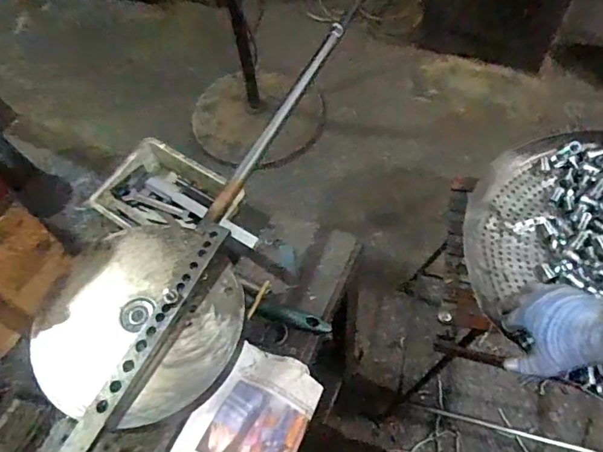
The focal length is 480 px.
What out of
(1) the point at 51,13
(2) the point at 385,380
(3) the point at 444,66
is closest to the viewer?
(2) the point at 385,380

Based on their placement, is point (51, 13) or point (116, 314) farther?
point (51, 13)

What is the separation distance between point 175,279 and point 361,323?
909 millimetres

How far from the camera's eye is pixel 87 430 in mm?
383

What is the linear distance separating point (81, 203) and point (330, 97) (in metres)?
1.107

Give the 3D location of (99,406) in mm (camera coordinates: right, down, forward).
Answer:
(-163, 146, 390)

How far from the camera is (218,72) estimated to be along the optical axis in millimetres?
1918

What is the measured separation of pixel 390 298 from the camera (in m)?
1.294

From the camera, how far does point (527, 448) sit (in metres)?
1.113

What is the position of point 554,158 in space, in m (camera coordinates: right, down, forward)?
(0.369, -0.099, 0.706)

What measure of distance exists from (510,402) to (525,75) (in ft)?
3.500

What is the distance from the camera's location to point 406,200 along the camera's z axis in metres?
1.436

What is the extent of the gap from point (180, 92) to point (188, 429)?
162.5 centimetres

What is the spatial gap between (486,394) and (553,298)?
801mm

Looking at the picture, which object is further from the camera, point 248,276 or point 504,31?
point 504,31

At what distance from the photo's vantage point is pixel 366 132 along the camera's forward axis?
1655 millimetres

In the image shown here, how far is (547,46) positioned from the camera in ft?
5.186

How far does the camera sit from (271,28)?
6.810 ft

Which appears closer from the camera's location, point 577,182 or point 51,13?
point 577,182

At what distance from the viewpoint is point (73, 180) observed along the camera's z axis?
0.700 meters

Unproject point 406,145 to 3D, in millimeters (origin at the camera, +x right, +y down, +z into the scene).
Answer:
(358, -272, 1644)

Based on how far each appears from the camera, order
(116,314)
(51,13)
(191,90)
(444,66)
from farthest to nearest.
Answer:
(51,13) > (191,90) > (444,66) > (116,314)

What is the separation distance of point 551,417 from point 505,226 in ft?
2.387
